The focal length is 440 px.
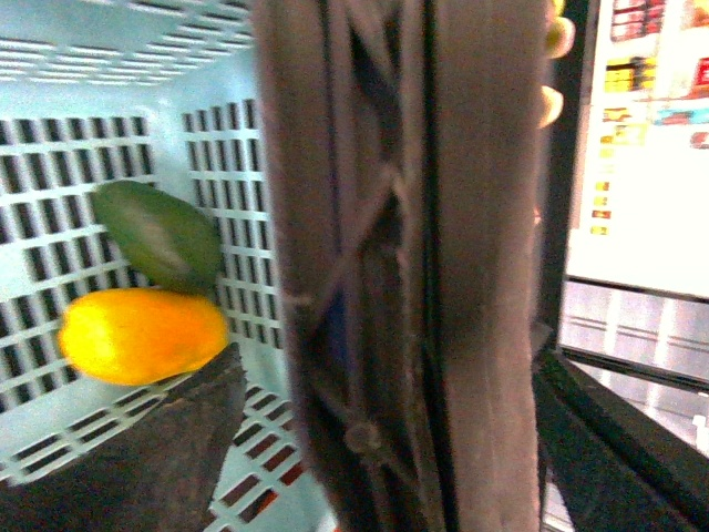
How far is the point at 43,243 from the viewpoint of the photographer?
0.268 metres

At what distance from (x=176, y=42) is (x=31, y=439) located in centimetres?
25.2

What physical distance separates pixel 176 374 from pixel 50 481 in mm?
278

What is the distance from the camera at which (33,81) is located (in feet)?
0.813

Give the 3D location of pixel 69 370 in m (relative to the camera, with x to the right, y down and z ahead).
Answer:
(-0.188, 0.065, 0.290)

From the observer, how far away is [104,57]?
0.751 ft

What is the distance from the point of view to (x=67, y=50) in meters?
0.210

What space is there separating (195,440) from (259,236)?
23.9 centimetres

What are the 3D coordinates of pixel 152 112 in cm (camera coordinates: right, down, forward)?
(-14.0, -11.1, 30.5)

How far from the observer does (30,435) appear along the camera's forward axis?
0.273 m

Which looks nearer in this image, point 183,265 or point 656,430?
point 656,430

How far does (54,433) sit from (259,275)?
165 millimetres

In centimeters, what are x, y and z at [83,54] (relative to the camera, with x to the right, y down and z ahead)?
(-13.6, -10.9, 22.0)

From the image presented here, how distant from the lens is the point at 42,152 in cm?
26.0

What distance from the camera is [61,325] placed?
0.924 ft

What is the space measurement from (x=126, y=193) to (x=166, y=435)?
254 millimetres

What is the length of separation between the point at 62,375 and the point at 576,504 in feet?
1.016

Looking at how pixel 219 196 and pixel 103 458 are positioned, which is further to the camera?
pixel 219 196

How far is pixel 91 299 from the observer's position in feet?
0.915

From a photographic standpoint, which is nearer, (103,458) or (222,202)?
(103,458)

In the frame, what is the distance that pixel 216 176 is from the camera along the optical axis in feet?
1.037
